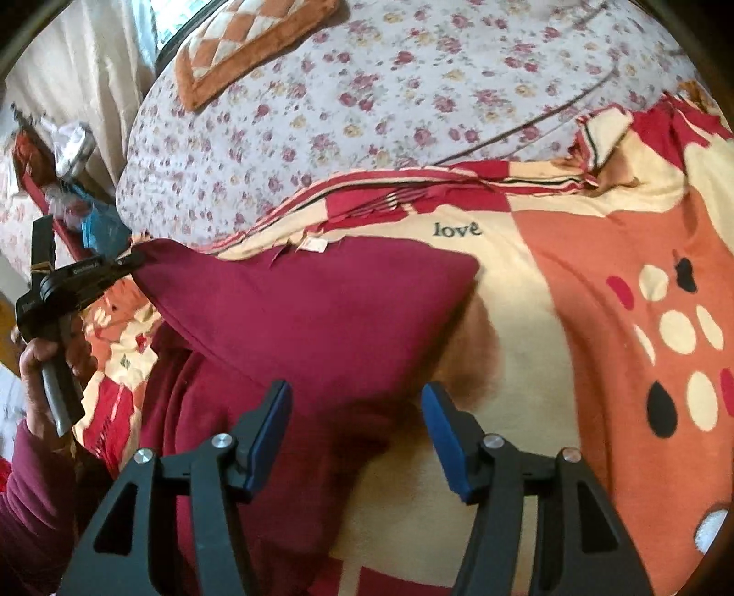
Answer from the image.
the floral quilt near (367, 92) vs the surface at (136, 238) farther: the surface at (136, 238)
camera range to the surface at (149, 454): 6.1 cm
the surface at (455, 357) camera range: 17.5 cm
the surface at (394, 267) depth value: 22.9 cm
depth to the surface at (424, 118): 30.9 cm
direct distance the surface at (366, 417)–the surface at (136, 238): 88.1 cm
